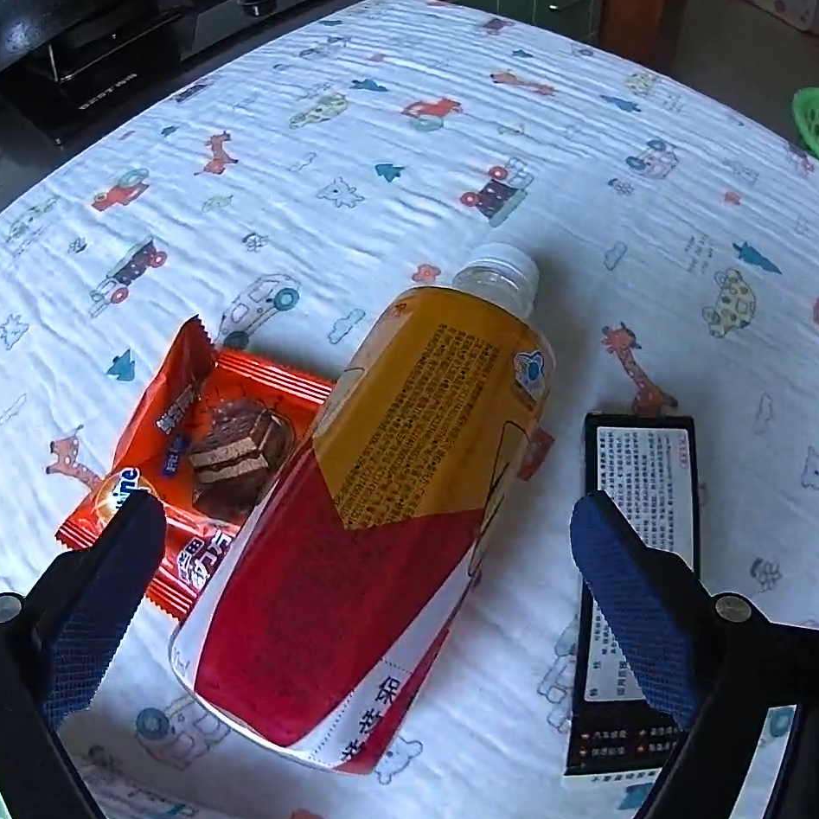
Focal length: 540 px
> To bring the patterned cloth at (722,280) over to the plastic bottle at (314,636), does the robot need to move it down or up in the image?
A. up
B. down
B.
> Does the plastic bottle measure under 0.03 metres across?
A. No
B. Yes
A.
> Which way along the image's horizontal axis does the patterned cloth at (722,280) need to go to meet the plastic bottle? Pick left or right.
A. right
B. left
B.
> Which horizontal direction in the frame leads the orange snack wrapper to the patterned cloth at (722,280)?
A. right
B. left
A.
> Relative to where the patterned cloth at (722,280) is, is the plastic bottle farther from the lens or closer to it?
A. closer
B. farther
A.
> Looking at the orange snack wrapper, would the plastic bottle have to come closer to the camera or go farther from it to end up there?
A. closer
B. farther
B.
